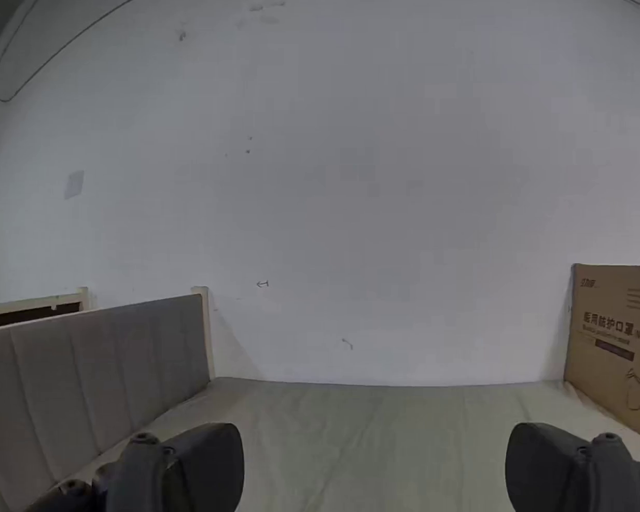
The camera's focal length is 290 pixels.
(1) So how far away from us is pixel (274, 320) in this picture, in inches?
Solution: 45.2
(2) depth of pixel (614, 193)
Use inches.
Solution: 33.3
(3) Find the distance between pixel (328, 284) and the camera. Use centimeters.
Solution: 110.7
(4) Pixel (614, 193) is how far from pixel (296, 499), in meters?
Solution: 1.620
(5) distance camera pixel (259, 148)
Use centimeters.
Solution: 119.2
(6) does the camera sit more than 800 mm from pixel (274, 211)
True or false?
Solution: True
